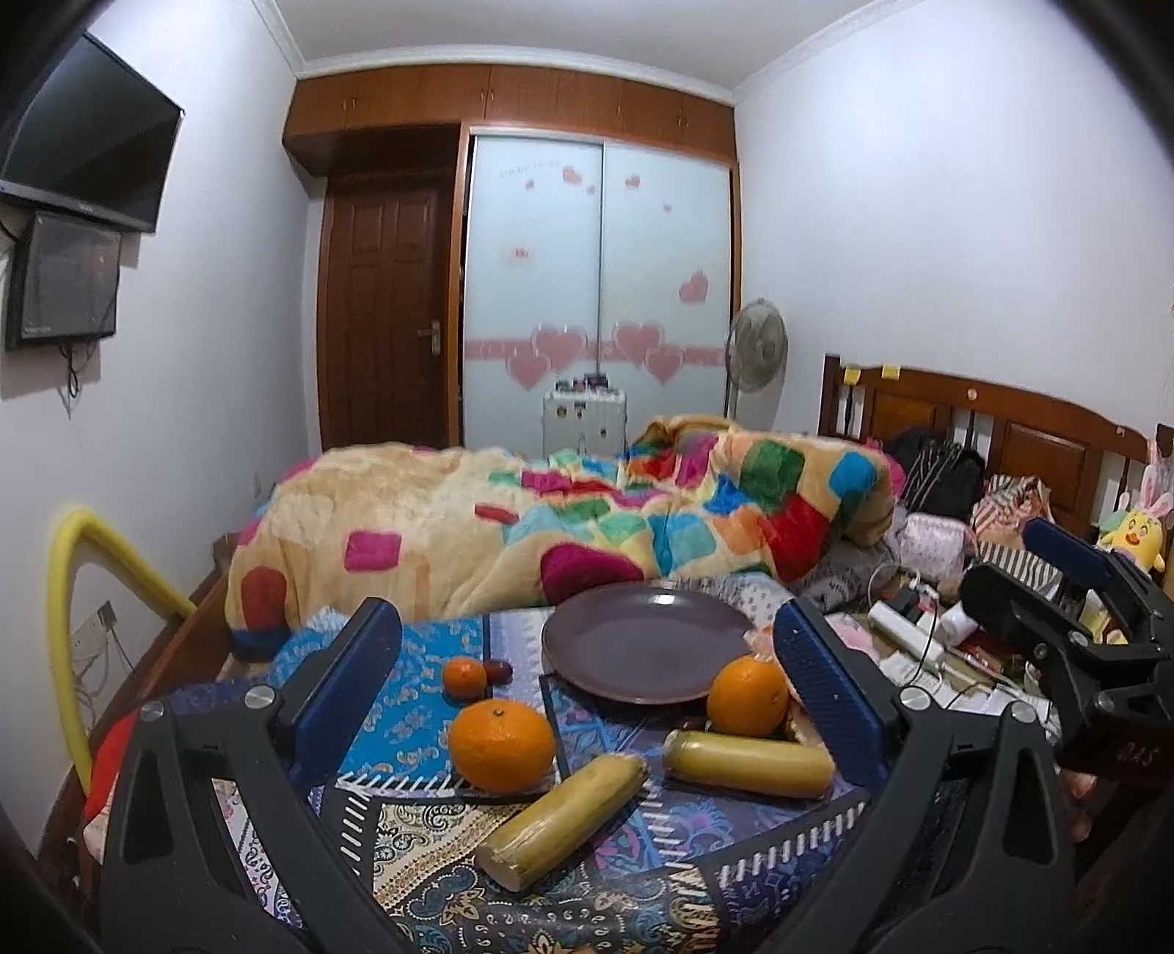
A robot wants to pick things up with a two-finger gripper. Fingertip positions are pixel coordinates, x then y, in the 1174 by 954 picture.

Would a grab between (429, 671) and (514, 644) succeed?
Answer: No

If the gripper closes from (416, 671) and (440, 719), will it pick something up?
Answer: No

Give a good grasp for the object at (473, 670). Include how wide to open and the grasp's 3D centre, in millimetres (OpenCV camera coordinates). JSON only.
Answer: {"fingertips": [[440, 696], [515, 660]], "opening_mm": 76, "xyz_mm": [-89, 167, 334]}

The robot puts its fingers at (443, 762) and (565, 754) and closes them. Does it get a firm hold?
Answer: Yes

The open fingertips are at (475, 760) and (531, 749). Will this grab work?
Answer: No

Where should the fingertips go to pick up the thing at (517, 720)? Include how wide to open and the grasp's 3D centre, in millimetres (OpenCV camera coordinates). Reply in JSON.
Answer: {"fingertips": [[436, 762], [570, 743]], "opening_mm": 88, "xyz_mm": [-53, 178, 241]}

